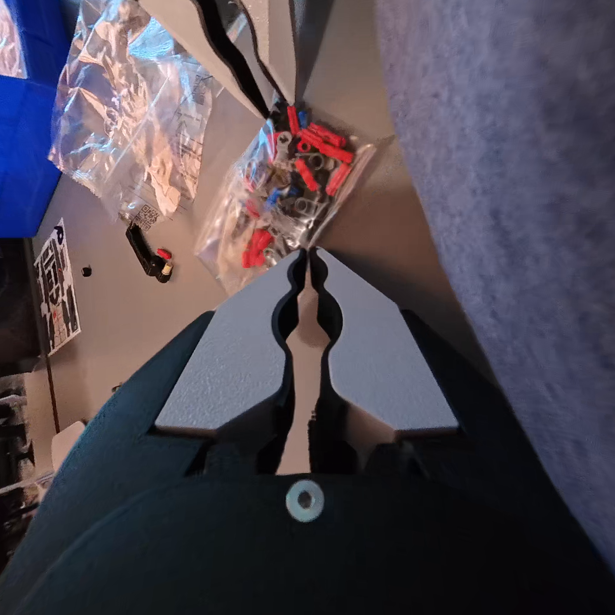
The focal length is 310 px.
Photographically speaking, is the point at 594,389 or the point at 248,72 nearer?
the point at 594,389

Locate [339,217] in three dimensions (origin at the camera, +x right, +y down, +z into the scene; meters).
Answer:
(0.015, -0.042, 0.143)

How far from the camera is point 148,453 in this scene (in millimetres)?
62

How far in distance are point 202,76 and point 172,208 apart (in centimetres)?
8.7

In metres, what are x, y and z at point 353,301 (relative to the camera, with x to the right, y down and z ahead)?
(0.015, -0.002, 0.099)

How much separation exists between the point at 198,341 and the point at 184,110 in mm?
200

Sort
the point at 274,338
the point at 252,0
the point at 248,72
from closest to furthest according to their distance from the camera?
the point at 274,338
the point at 252,0
the point at 248,72

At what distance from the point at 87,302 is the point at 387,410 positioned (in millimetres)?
388

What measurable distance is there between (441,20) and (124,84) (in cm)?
26.4

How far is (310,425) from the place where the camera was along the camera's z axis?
6.55 inches

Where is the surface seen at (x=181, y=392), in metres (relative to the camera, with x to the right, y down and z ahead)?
(-0.028, 0.019, 0.072)

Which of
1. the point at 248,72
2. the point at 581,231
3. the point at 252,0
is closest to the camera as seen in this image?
the point at 581,231

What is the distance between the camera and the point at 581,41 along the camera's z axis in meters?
0.031

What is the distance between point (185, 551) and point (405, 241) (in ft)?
0.377

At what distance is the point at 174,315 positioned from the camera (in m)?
0.241

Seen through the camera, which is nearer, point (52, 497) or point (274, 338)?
point (52, 497)

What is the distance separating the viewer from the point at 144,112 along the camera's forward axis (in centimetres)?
23.2

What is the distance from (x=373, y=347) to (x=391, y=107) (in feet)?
0.286

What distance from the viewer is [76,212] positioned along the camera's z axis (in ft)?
1.164

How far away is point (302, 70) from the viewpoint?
148 mm

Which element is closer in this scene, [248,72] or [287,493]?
[287,493]

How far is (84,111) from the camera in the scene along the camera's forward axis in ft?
0.812

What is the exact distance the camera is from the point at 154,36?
195mm
